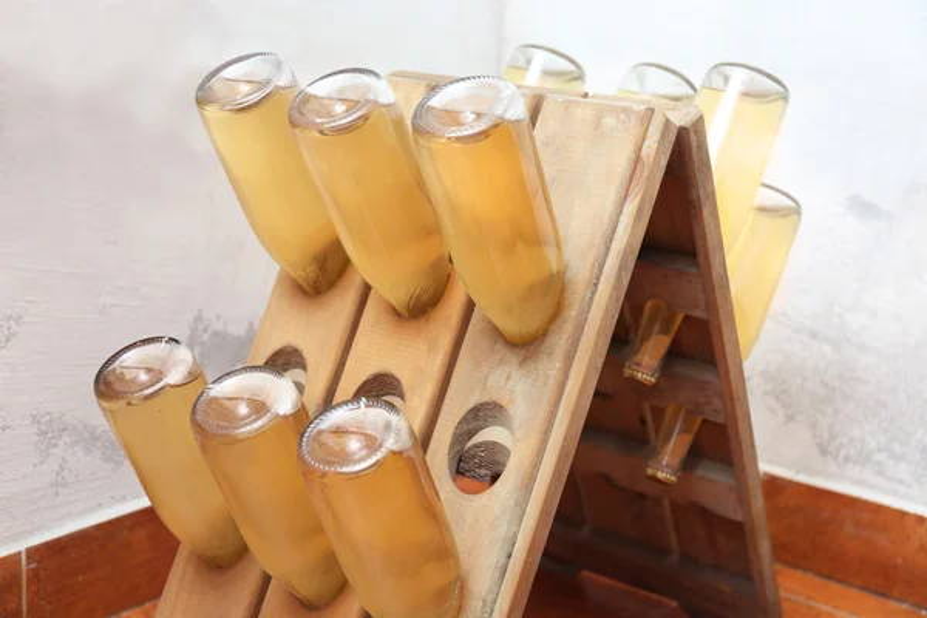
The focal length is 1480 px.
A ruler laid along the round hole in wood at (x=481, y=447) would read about 0.3ft.
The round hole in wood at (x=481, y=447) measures 0.2ft across.
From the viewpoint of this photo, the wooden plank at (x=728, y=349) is 4.4ft away.
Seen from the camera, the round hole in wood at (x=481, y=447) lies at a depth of 4.2ft.
